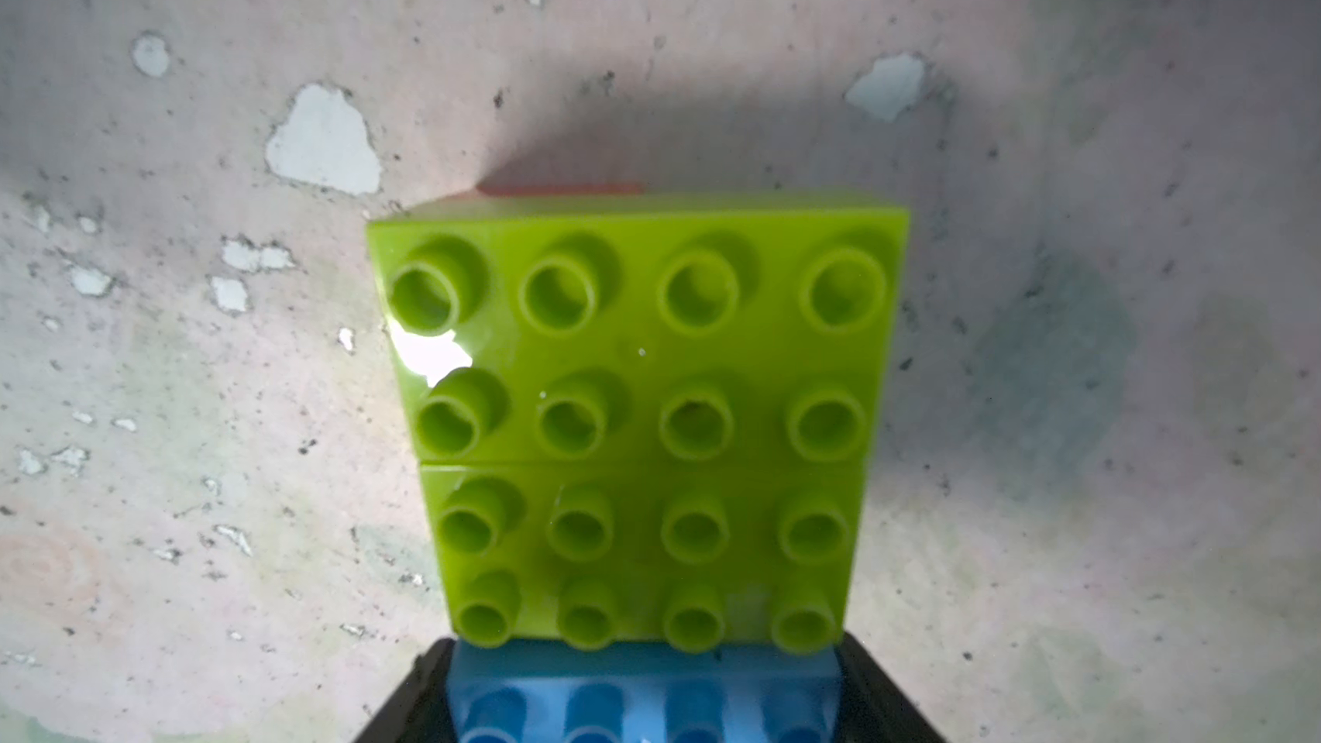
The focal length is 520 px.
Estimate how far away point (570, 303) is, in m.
0.065
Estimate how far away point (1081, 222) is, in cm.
9.5
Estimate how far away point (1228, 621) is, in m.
0.124
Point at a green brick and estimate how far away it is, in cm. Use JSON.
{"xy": [693, 556], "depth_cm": 7.3}
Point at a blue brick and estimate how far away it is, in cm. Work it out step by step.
Location: (635, 720)
Opposite edges: (455, 723), (834, 723)
Span in pixels = 834 − 455 = 379 px
Actual span ≈ 6.0 cm
Depth = focal length × actual span / span in pixels = 520 × 6.0 / 379 = 8.2 cm
